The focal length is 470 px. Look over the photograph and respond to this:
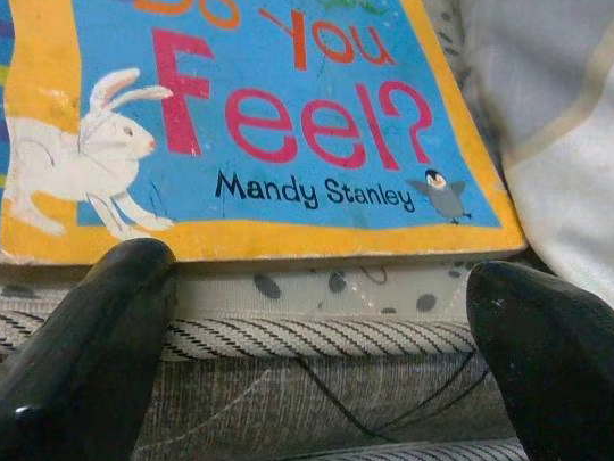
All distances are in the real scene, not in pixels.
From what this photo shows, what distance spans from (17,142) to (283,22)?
98 millimetres

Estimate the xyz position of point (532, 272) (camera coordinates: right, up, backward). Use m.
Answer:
(0.044, -0.008, -0.090)

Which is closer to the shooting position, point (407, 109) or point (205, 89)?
point (205, 89)

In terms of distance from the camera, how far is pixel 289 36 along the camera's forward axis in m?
0.159

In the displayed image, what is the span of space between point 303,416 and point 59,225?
74 millimetres

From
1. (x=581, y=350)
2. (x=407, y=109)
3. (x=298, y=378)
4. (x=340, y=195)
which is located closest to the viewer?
(x=581, y=350)

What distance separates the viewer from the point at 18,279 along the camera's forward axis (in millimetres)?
95

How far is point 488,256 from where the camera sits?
0.487 feet

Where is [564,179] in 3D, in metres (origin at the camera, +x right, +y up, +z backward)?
(0.079, 0.016, -0.144)

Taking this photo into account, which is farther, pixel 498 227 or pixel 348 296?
pixel 498 227

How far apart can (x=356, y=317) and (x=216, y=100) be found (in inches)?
2.83

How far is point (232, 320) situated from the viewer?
0.106m

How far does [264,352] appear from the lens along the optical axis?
0.105 m

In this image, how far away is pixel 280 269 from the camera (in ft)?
0.390

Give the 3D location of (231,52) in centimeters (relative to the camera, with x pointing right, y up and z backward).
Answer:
(-2.3, 5.5, -14.4)

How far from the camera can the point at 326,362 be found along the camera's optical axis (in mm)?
114

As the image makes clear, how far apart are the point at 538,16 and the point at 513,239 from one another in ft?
0.250

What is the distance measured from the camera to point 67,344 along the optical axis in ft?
0.199

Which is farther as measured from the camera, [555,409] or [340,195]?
[340,195]

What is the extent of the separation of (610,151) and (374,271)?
75 mm

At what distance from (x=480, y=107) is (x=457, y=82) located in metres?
0.016

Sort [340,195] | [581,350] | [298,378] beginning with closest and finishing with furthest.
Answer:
1. [581,350]
2. [298,378]
3. [340,195]

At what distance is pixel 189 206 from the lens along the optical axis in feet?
0.369
